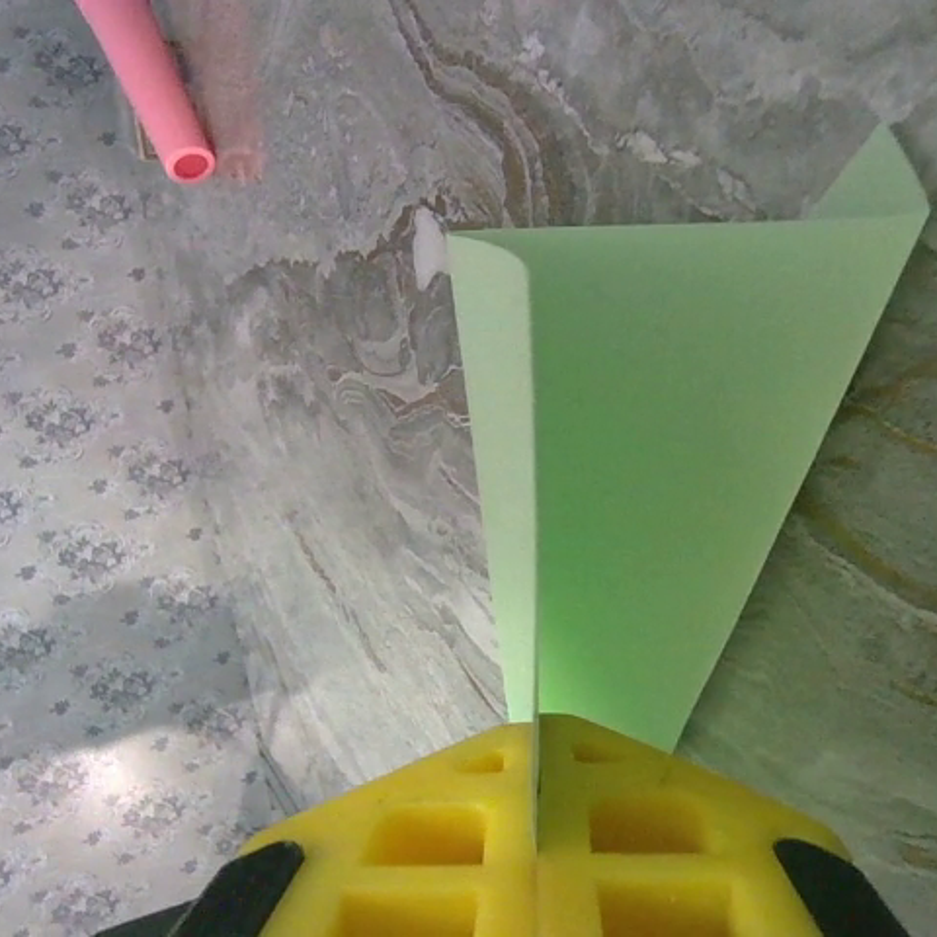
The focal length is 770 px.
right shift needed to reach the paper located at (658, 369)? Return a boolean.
True
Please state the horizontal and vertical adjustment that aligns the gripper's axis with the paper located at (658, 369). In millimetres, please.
It's 12 mm to the right and 48 mm up in the gripper's frame.
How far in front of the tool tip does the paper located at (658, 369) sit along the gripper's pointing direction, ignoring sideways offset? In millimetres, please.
6 mm ahead.
